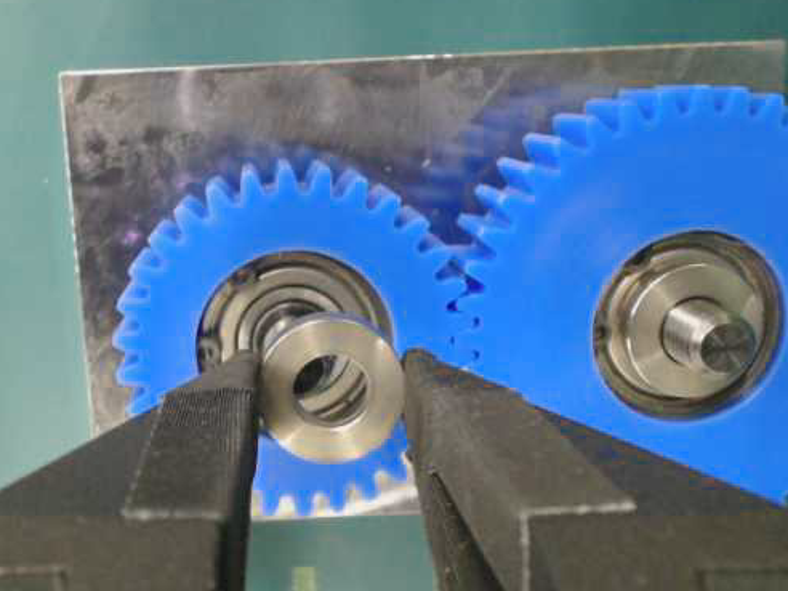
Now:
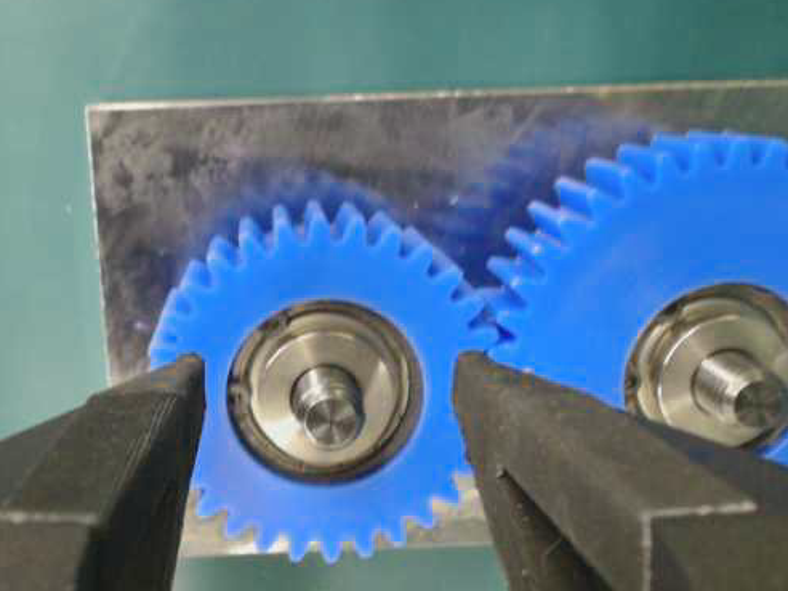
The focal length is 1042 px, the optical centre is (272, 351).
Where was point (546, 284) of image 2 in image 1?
[514, 234]
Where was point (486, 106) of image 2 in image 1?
[456, 68]
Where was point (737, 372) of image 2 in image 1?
[703, 317]
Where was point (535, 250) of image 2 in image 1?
[501, 200]
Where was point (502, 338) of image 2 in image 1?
[469, 288]
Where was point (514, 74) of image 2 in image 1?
[487, 41]
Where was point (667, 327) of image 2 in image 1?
[636, 277]
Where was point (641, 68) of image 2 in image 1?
[613, 34]
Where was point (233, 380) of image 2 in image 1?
[202, 334]
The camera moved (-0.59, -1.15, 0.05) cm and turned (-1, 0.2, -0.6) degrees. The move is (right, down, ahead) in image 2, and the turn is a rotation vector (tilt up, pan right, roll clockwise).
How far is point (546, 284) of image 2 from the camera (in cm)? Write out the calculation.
In image 1: (514, 234)
Lens distortion: small
Corrected for the turn = (514, 234) rotated by (1, -0.2, 0.6) degrees = (512, 218)
Disparity in y = 218 − 284 = -66 px
Pixels from centre = 218 − 351 = -133 px
Depth = (focal length × move down − pixels from centre × move ahead) / disparity = (1042 × (-1.15) − (-133) × 0.05) / (-66) = (-1198.3 − (-6.65)) / (-66) = -1191.65 / (-66) = 18.1 cm
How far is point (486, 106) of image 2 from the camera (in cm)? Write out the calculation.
In image 1: (456, 68)
Lens distortion: small
Corrected for the turn = (456, 68) rotated by (1, -0.2, 0.6) degrees = (456, 50)
Disparity in y = 50 − 106 = -56 px
Pixels from centre = 50 − 351 = -301 px
Depth = (focal length × move down − pixels from centre × move ahead) / disparity = (1042 × (-1.15) − (-301) × 0.05) / (-56) = (-1198.3 − (-15.05)) / (-56) = -1183.25 / (-56) = 21.1 cm
